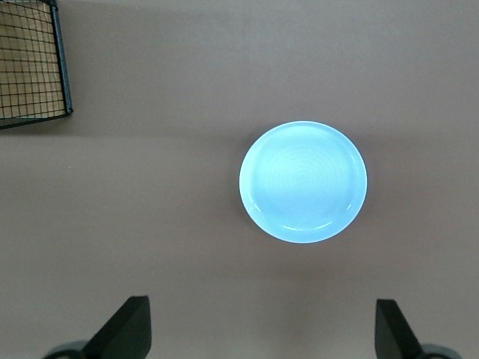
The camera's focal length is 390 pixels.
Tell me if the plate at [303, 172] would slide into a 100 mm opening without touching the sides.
No

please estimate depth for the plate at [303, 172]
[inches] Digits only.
22.3

